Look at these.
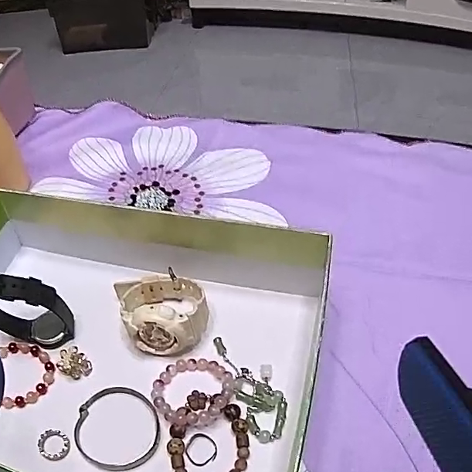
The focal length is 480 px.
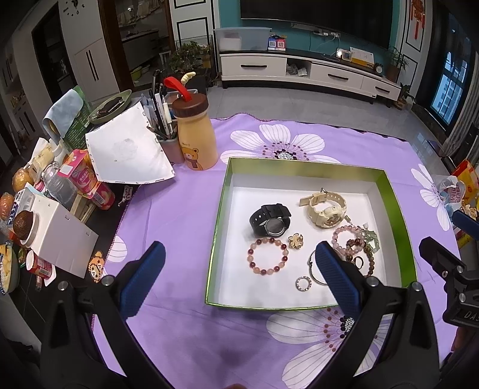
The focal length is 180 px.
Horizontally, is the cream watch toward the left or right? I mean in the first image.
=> left
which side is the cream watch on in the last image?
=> right
